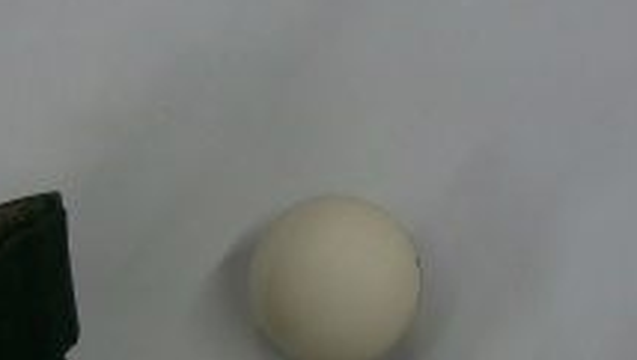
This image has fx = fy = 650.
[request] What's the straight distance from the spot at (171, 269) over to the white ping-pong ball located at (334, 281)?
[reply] About 5.7 cm.
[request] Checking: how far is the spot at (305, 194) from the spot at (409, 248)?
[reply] About 4.5 cm.
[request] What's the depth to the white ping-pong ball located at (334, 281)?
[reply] About 13.6 cm.
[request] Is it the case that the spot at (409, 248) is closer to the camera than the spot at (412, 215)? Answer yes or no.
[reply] Yes.
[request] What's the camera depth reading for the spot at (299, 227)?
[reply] About 14.0 cm.
